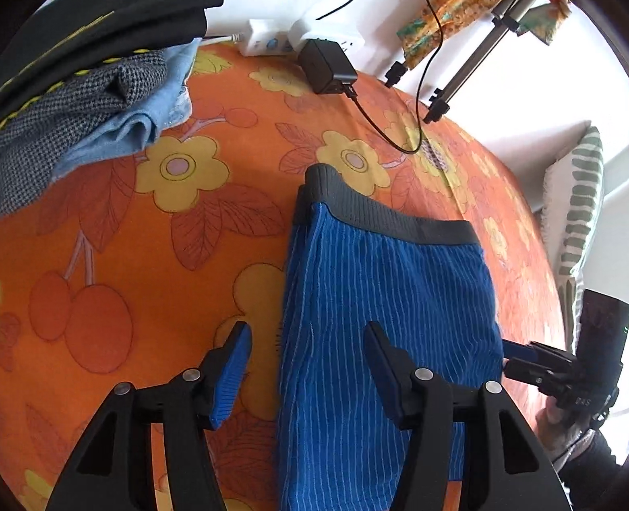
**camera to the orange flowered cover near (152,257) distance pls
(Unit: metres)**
0.119

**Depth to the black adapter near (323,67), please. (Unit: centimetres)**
21.0

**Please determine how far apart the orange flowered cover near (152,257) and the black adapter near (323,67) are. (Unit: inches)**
9.6

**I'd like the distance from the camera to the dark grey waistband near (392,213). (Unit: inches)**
7.4

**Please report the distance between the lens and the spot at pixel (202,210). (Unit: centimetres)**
14.0

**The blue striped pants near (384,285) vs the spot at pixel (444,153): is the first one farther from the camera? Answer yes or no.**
No

